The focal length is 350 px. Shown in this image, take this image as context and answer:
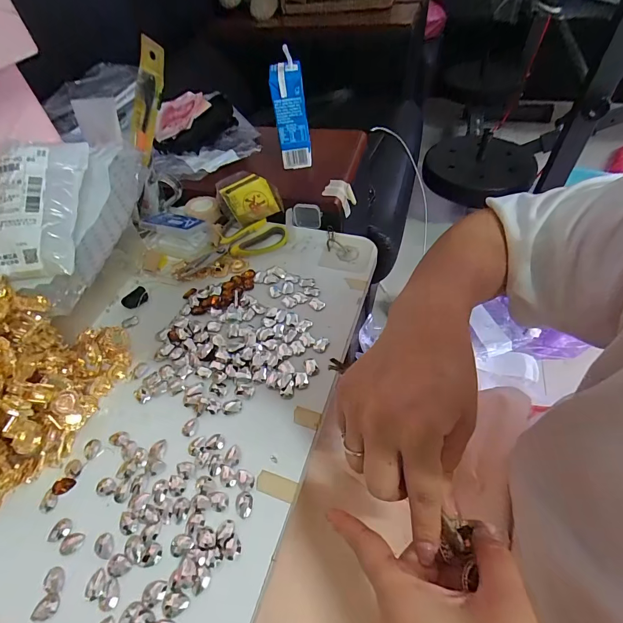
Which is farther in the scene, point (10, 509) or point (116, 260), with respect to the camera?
point (116, 260)

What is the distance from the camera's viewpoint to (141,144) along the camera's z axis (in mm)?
426

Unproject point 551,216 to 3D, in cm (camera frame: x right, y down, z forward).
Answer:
(18.8, -7.5, 27.7)

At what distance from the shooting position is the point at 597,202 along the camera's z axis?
258 mm

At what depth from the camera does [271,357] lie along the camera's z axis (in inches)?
13.53

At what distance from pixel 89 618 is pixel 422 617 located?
8.60 inches

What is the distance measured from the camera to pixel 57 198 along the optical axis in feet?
1.10

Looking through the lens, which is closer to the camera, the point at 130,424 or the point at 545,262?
the point at 545,262

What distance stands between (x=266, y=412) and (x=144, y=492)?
4.41 inches

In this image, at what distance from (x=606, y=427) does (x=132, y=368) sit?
1.280ft

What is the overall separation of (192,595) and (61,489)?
14.0cm

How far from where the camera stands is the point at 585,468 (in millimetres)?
238

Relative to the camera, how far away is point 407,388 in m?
0.19

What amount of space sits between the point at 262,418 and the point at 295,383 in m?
0.04

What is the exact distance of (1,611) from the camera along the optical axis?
0.24 metres

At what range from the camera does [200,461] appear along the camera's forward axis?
0.952 feet

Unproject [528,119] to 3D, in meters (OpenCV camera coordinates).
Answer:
(0.945, -0.834, 1.533)

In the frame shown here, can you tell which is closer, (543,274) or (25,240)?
(543,274)

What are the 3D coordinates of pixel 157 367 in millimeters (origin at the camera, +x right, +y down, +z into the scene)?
(-153, 55, 350)

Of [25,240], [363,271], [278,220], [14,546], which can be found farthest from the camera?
[278,220]

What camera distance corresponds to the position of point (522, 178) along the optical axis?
115.7cm

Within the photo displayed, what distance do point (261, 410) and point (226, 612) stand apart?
137 millimetres

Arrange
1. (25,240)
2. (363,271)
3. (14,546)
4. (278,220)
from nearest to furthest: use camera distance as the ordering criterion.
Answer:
(14,546), (25,240), (363,271), (278,220)
